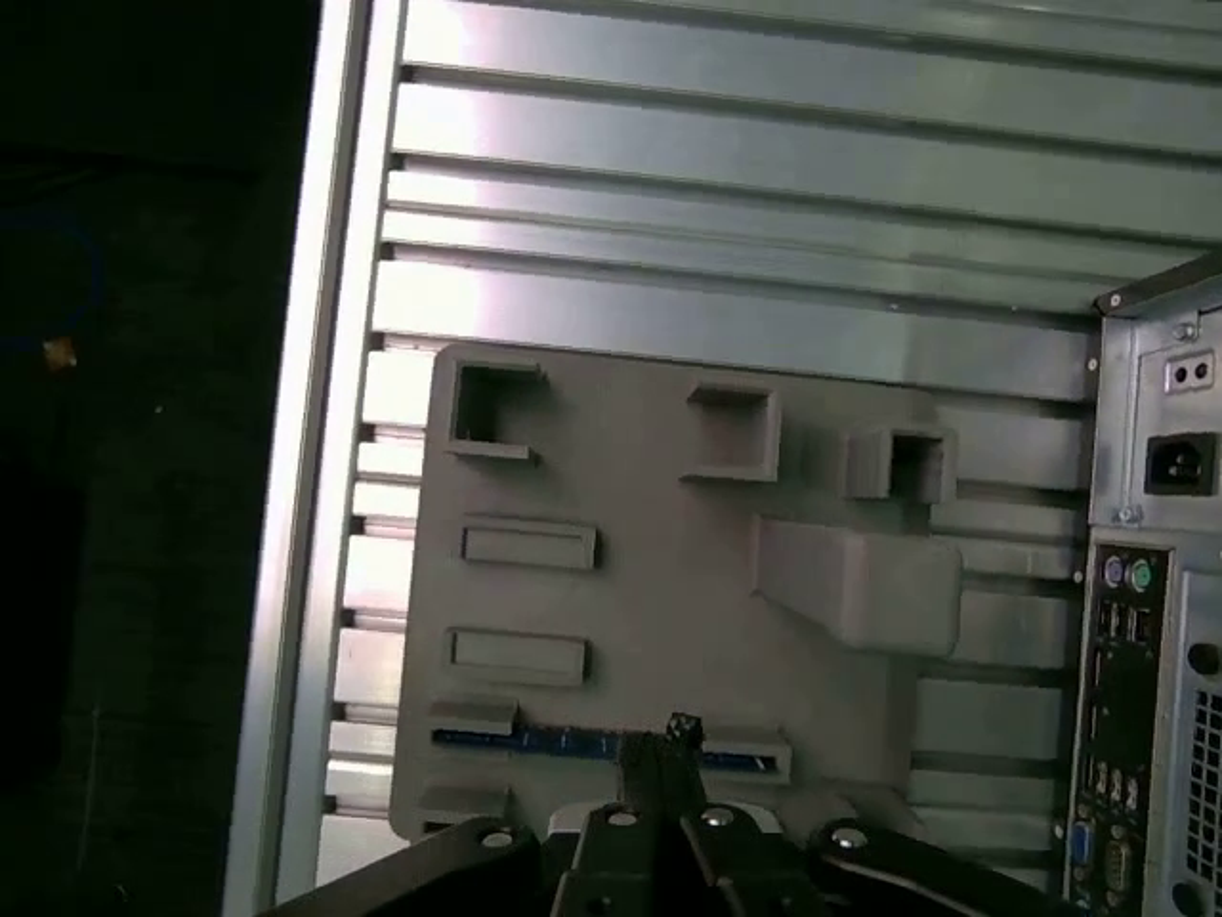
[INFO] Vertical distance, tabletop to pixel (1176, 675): 2in
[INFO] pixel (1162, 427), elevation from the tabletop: 1in
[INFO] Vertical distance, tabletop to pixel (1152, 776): 2in
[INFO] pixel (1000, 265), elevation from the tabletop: 0in
